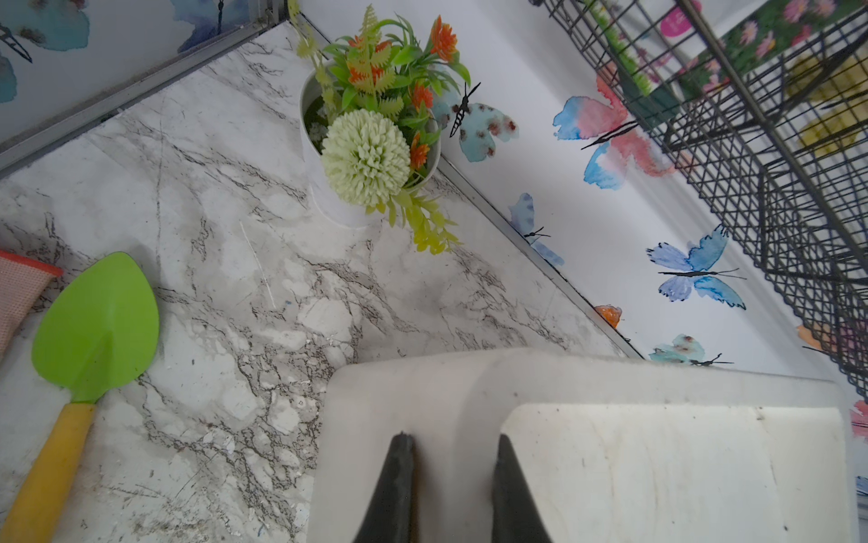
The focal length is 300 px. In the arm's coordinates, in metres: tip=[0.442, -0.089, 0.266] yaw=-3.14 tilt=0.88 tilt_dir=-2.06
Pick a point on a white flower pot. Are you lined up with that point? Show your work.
White flower pot: pixel (348, 216)
Where the gripper would land if it went straight down: (438, 449)
Gap right in the picture ~ 0.012 m (measured in the arm's xy plane; from this camera angle, the point appears left of the landing spot)
Gap up in the picture ~ 0.174 m
Picture right, in the arm's axes = (cos(yaw), sin(yaw)) = (cos(-3.14), sin(-3.14)) = (-1.000, -0.002)
Picture up, in the arm's axes = (-sin(yaw), cos(yaw)) = (0.002, -1.000)
Move = gap right * picture right + gap up * picture up = 0.012 * (-1.000, -0.002) + 0.174 * (0.002, -1.000) = (-0.012, -0.174) m
New position = tip + move = (0.442, -0.089) + (-0.012, -0.174) = (0.430, -0.263) m
Length of the move = sqrt((-0.012)**2 + (-0.174)**2) = 0.174 m
Lined up (within 0.02 m)? 0.174 >= 0.02, so no
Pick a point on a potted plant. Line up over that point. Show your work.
Potted plant: pixel (369, 125)
Where the gripper would land if it went straight down: (438, 449)
Gap right in the picture ~ -0.007 m
Gap up in the picture ~ 0.173 m
Picture right, in the arm's axes = (cos(yaw), sin(yaw)) = (cos(-3.14), sin(-3.14)) = (-1.000, -0.002)
Picture up, in the arm's axes = (-sin(yaw), cos(yaw)) = (0.002, -1.000)
Move = gap right * picture right + gap up * picture up = -0.007 * (-1.000, -0.002) + 0.173 * (0.002, -1.000) = (0.007, -0.173) m
New position = tip + move = (0.442, -0.089) + (0.007, -0.173) = (0.449, -0.262) m
Length of the move = sqrt(0.007**2 + (-0.173)**2) = 0.173 m
Lined up before the move (within 0.02 m)? 0.173 >= 0.02, so no
